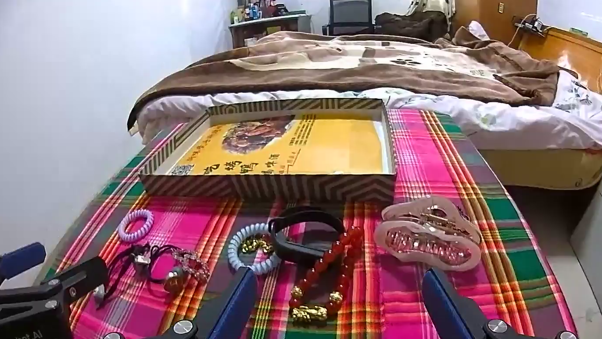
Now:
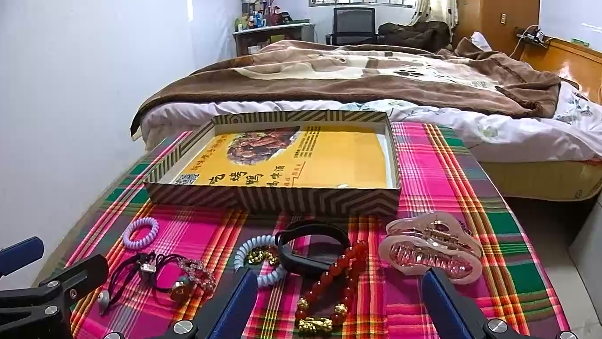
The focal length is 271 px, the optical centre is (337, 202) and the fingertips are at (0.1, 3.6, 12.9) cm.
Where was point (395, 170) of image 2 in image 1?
[391, 156]
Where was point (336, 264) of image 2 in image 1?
[331, 251]
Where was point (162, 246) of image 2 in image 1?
[156, 237]
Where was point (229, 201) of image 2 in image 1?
[224, 190]
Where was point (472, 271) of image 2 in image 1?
[471, 257]
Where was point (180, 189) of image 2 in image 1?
[175, 179]
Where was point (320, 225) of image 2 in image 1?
[315, 212]
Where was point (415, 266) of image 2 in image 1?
[411, 252]
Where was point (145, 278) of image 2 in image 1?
[140, 269]
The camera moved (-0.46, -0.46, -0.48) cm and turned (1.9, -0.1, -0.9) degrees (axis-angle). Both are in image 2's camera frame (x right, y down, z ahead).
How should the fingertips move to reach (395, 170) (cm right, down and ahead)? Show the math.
Same point in image 1: (391, 156)
Lens distortion: small
With the camera's turn undone = (391, 156) rotated by (-1.9, 0.1, 0.9) degrees = (392, 166)
Shift in y = 166 - 170 = -4 px, too small to triangulate
Estimated depth ≈ 31.4 cm
Right of the camera = (x - centre x) * depth / focal length = (395 - 337) * 31.4 / 271 = 6.7 cm
Down from the camera = (y - centre y) * depth / focal length = (170 - 202) * 31.4 / 271 = -3.7 cm
From the fingertips = (right, down, depth) - fingertips = (6.7, -3.7, 31.4) - (0.1, 3.6, 12.9) = (6.6, -7.3, 18.5) cm
Would closing now pinch that exact spot? no
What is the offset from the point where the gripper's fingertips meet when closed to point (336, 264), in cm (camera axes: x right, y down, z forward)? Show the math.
Same point in image 1: (331, 251)
Lens distortion: small
With the camera's turn undone = (331, 251) rotated by (-1.9, 0.1, 0.9) degrees = (331, 260)
Shift in x = 331 - 336 = -5 px, too small to triangulate
Estimated depth ≈ 20.9 cm
Right of the camera = (x - centre x) * depth / focal length = (336 - 337) * 20.9 / 271 = -0.1 cm
Down from the camera = (y - centre y) * depth / focal length = (264 - 202) * 20.9 / 271 = 4.8 cm
From the fingertips = (right, down, depth) - fingertips = (-0.1, 4.8, 20.9) - (0.1, 3.6, 12.9) = (-0.2, 1.2, 8.0) cm
Would closing now pinch that exact spot? no
